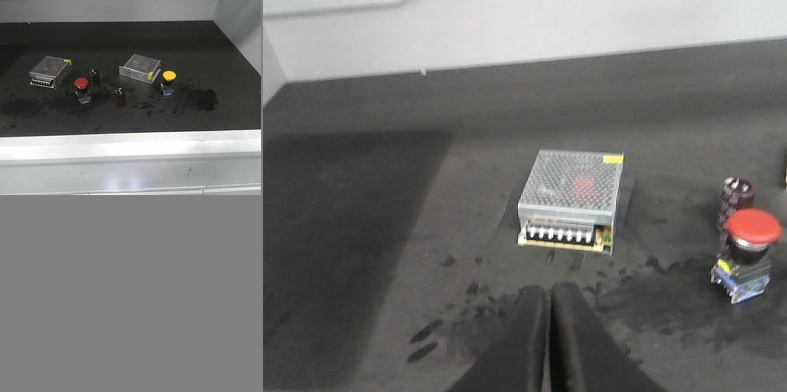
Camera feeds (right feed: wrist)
how far do I still have to push forward to be even with the red switch near (x=746, y=254)
Answer:
22.1 centimeters
Side offset from my fingertips to the red switch near (x=746, y=254)?
Answer:
right: 16.0 centimeters
